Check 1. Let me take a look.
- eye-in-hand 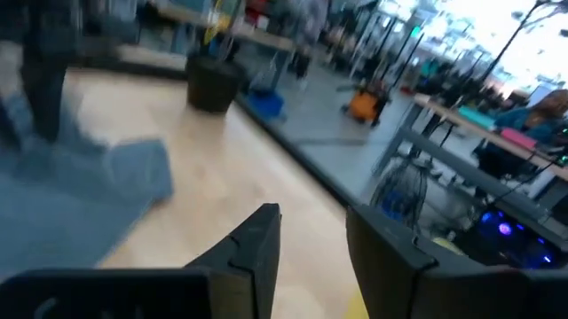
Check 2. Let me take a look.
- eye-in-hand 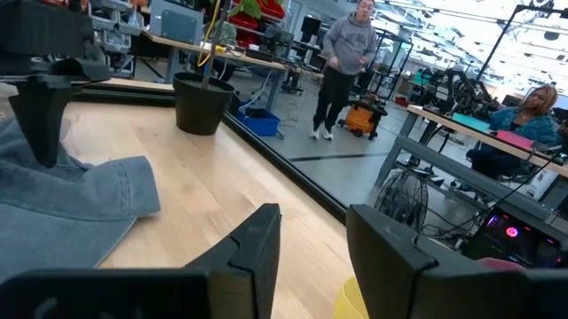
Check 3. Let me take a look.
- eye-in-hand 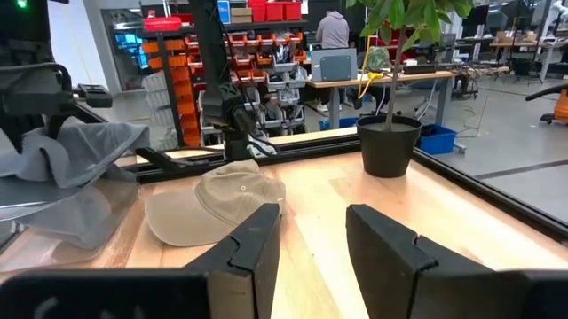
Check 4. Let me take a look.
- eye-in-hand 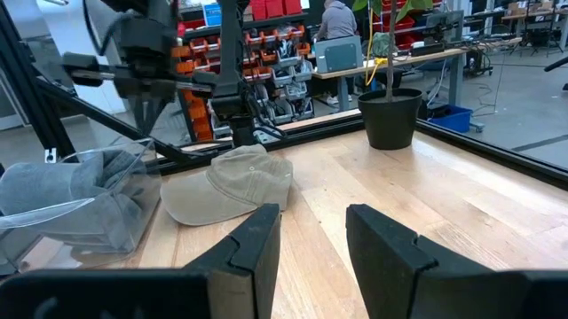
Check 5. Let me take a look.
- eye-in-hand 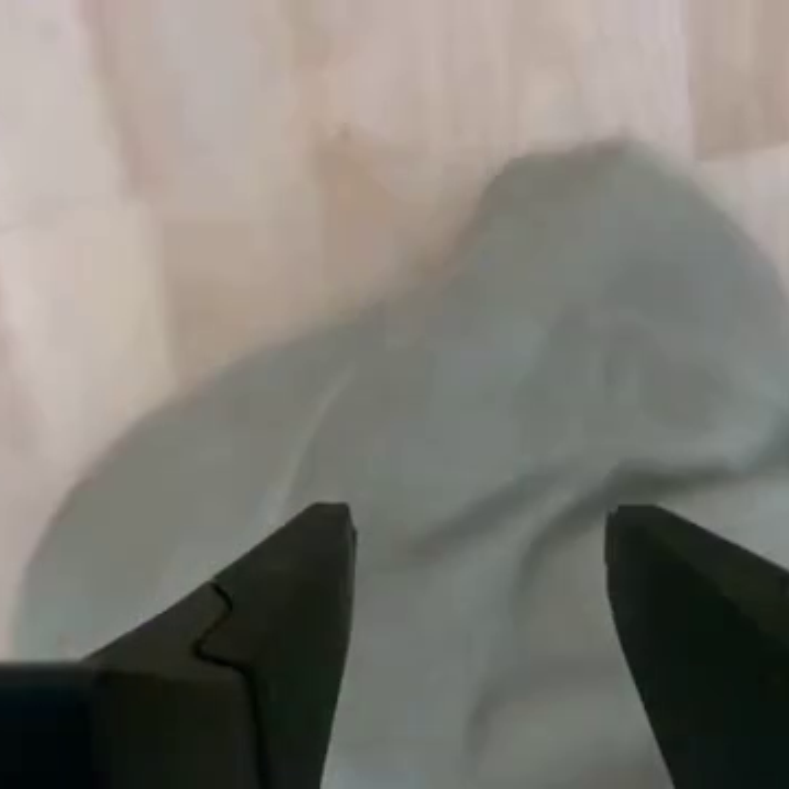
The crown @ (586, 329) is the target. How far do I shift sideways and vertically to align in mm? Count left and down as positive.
[-32, -10]
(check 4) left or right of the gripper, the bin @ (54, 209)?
left
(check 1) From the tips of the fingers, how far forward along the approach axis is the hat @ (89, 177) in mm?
127
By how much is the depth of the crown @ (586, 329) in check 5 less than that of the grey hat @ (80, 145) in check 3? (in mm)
228
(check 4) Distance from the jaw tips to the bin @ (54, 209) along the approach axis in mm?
187
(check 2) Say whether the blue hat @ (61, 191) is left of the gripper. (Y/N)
Y
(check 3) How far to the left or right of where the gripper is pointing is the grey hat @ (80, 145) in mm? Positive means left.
299
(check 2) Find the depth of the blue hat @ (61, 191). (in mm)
247
